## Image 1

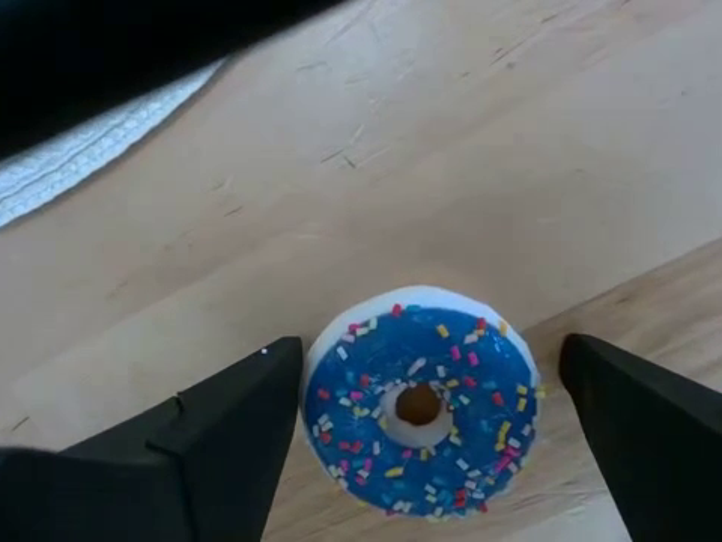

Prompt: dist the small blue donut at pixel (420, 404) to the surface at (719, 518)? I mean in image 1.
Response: 5.3 centimeters

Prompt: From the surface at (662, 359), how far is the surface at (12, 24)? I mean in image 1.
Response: 16.0 centimeters

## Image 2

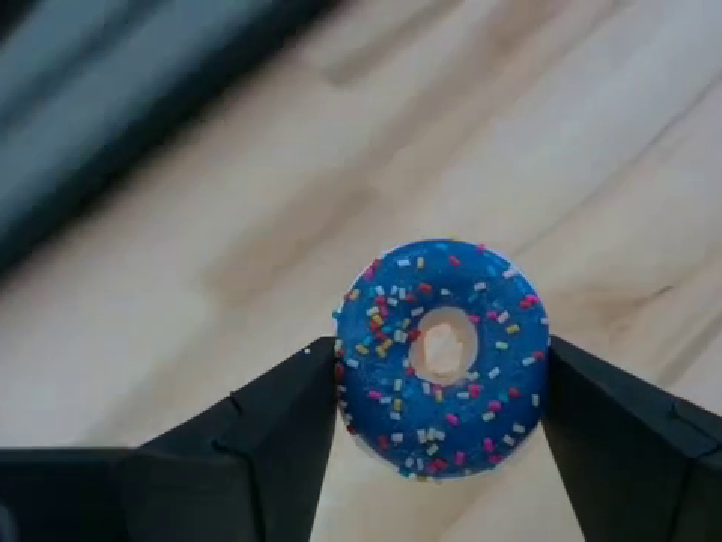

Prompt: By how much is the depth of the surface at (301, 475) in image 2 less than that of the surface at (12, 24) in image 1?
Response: 2.8 centimeters

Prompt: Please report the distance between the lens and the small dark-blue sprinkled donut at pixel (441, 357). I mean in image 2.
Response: 9.7 centimeters

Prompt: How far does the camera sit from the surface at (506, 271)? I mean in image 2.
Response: 9.7 centimeters

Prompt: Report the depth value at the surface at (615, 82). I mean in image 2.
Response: 18.7 centimeters

